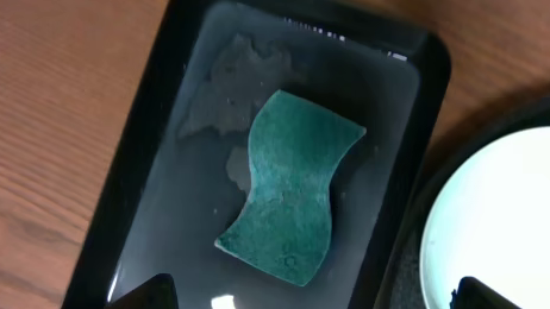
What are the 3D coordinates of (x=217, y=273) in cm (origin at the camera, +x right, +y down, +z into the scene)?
(-4.1, 8.6, 28.2)

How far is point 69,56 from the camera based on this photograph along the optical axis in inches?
12.01

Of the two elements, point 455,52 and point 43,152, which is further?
point 43,152

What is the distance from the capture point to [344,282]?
0.272 m

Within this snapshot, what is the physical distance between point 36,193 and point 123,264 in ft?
0.276

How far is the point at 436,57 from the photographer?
250 mm

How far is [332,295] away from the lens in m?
0.273

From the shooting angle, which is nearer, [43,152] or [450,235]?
[450,235]

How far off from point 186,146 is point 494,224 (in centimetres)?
23.0

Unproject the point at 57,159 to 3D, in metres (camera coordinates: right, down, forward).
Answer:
(-0.159, 0.004, 0.301)

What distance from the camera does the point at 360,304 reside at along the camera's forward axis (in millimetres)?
271

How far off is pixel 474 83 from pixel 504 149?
5.5 centimetres

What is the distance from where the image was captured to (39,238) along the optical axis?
298 mm

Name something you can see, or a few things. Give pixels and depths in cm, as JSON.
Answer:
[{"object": "small tray", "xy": [142, 183], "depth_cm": 28.9}, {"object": "sponge", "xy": [287, 188], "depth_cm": 25.4}]

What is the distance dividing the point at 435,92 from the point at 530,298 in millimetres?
164

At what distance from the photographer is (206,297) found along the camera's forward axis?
0.923 feet

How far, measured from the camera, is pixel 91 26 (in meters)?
0.305

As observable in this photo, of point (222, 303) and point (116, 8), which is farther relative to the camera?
point (116, 8)
